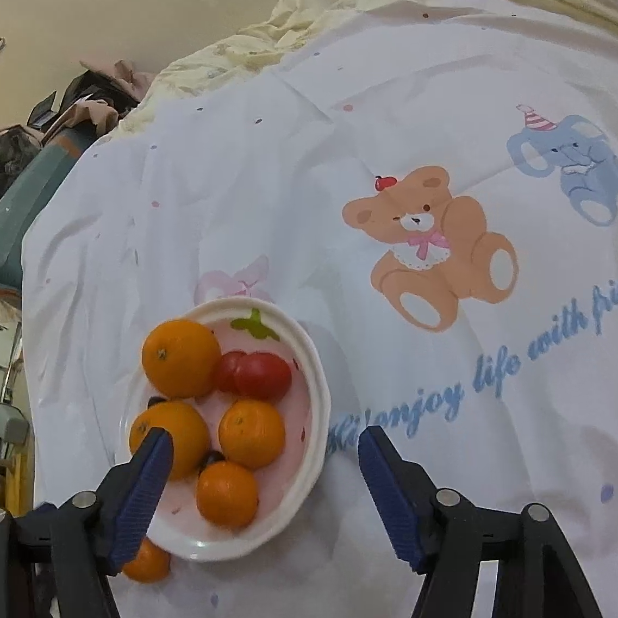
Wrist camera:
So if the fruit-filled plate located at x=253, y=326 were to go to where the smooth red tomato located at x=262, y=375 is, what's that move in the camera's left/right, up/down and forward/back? 0.007 m right, then 0.033 m down, then 0.039 m back.
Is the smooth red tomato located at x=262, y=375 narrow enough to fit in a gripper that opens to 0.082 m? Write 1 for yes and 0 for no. 1
